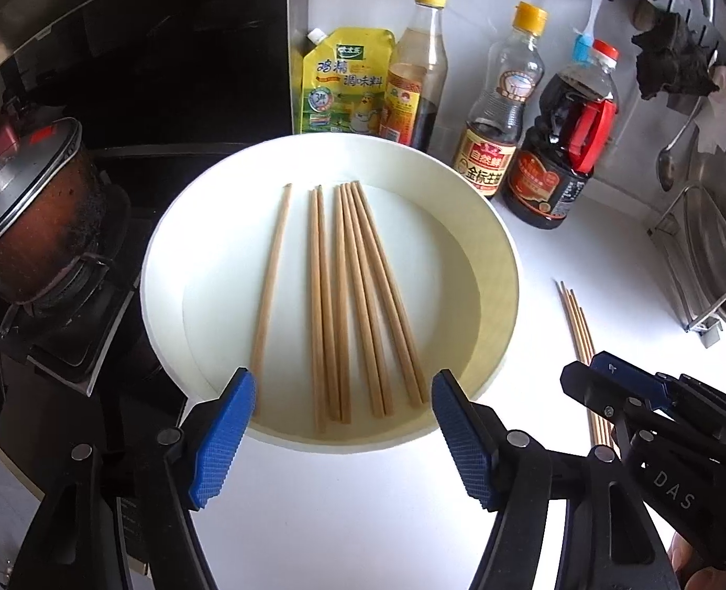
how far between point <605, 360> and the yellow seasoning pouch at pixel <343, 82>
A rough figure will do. about 17in
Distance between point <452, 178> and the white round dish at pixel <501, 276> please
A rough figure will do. about 4in
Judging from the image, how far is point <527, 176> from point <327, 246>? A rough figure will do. about 10in
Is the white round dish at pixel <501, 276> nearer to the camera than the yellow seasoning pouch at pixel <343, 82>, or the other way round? the white round dish
